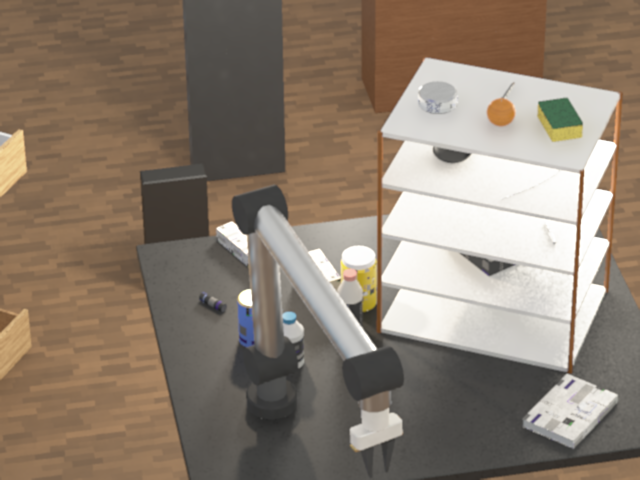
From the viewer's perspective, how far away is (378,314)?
5.634 m

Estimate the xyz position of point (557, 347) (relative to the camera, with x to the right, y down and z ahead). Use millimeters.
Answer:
(531, 240, 5599)

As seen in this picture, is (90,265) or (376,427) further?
(90,265)

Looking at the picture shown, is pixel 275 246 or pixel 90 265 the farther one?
pixel 90 265

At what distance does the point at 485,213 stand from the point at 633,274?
162.6 cm

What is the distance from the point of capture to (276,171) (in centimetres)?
751.2

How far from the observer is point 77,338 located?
6.883 meters

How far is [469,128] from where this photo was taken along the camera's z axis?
17.577ft

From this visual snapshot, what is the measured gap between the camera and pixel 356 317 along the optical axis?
221.23 inches

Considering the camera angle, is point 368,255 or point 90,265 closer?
point 368,255

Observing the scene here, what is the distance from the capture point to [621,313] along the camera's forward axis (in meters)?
5.715

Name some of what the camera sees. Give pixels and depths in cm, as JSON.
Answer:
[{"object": "can", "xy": [437, 97], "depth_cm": 539.3}, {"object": "jar", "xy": [364, 271], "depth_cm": 565.6}]

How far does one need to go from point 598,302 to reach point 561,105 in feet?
1.916

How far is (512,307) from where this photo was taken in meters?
5.502

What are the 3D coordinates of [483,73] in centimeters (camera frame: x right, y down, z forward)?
(36.1, -36.8, 553.5)

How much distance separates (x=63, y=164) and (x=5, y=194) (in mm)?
223

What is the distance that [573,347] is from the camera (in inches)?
216.46

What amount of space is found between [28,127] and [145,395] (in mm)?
1371
